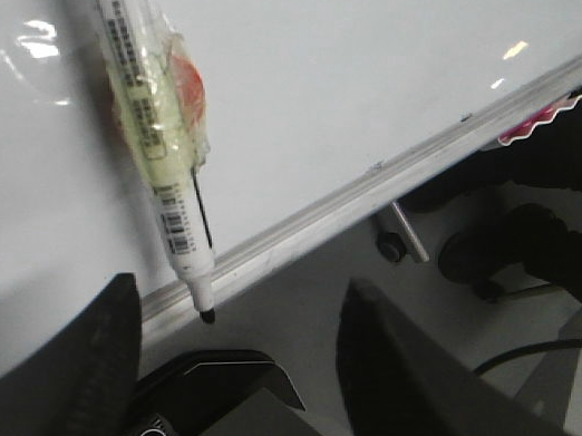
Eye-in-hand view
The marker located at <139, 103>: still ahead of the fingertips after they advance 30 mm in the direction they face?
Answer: Yes.
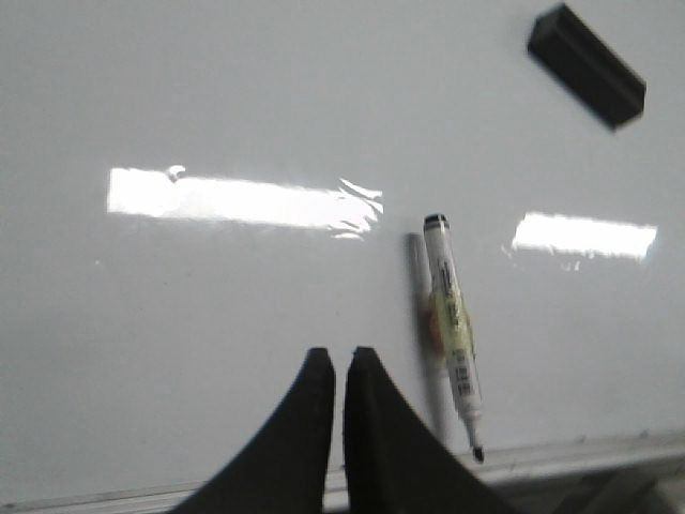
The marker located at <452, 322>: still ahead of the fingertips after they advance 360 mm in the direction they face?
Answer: No.
